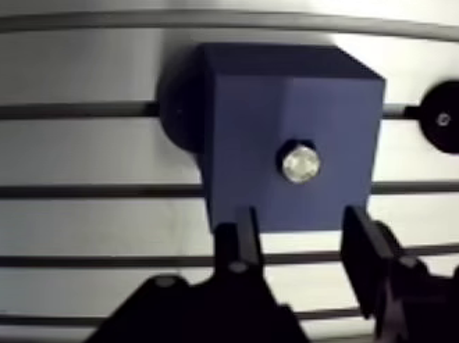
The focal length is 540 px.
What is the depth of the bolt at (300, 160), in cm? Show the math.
Physical size ≈ 1.7 cm
Edges: (300, 143), (300, 182)
Size in the image = 182 - 143 = 39 px
Depth = focal length · physical size / size in the image = 540 · 1.7 / 39 = 23.5 cm
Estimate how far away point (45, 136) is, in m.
0.29
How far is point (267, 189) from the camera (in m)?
0.23
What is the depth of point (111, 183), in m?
0.31
